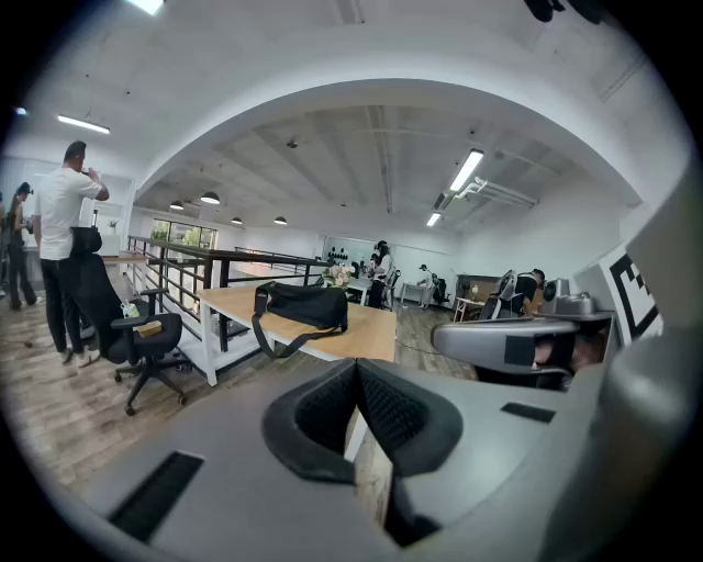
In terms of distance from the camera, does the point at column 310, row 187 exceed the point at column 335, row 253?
nope
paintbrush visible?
nope
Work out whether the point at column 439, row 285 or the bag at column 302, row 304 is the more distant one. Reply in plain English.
Probably the point at column 439, row 285.
